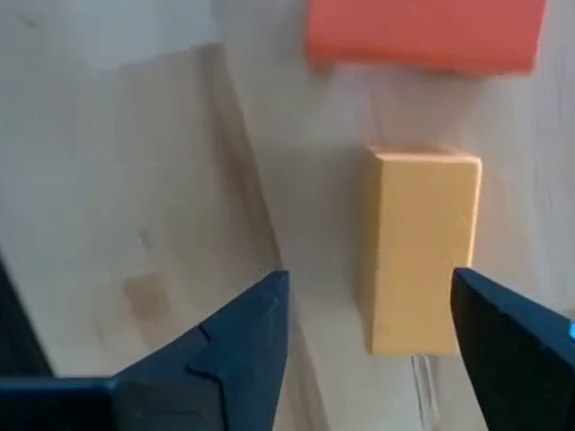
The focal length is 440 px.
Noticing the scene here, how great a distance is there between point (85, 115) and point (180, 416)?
0.125 metres

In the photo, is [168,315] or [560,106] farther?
[168,315]

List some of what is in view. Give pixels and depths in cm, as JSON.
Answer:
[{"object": "orange block", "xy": [420, 244], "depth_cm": 11.8}, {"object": "red block", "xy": [426, 18], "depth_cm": 10.8}]

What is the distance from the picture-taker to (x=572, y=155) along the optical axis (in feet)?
0.466

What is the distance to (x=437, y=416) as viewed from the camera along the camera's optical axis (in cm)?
17.2

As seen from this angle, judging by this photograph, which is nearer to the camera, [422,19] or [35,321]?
[422,19]

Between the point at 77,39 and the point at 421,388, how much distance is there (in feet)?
0.573

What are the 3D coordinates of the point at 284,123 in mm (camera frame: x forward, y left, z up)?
(144, 0, 30)

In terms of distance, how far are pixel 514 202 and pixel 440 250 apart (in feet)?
0.163

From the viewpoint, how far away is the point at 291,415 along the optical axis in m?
0.172

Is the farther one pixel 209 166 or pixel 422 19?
pixel 209 166

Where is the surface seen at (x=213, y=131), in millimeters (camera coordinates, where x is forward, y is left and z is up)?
(146, 24, 28)

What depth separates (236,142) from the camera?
14.7 centimetres

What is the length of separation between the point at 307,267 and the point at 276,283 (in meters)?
0.061

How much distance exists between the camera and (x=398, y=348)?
0.125 meters

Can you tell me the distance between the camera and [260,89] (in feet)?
0.466

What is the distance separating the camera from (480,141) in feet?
0.466

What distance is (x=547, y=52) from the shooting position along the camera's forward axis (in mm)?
133
